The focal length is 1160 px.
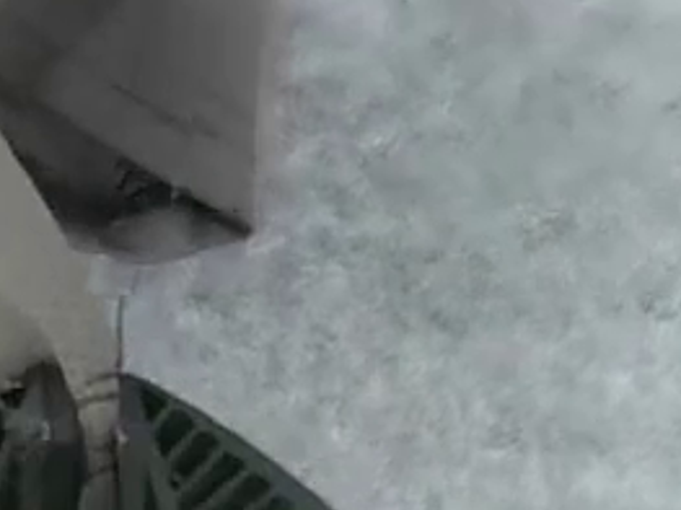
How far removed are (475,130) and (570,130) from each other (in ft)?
0.081

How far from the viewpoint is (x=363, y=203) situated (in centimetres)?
27.1

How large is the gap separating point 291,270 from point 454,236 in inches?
1.60

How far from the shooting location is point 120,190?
0.795 ft

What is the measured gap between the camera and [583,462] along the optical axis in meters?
0.300

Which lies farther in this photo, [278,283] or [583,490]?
[583,490]

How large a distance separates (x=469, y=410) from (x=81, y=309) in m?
0.159

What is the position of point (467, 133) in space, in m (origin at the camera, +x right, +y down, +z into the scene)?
(0.029, -0.028, 0.278)

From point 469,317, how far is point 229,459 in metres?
0.173

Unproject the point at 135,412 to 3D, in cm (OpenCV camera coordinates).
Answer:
(-2.2, 1.7, 12.6)

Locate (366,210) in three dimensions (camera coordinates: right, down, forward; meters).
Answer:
(0.006, -0.010, 0.272)

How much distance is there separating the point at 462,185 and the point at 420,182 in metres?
0.010

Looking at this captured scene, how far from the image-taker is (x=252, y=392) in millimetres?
267

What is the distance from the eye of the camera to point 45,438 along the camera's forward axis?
0.120 m

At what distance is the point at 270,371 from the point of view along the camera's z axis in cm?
26.7

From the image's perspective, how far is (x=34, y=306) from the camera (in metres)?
0.145

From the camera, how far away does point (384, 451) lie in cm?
28.0

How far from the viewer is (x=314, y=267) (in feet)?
0.881
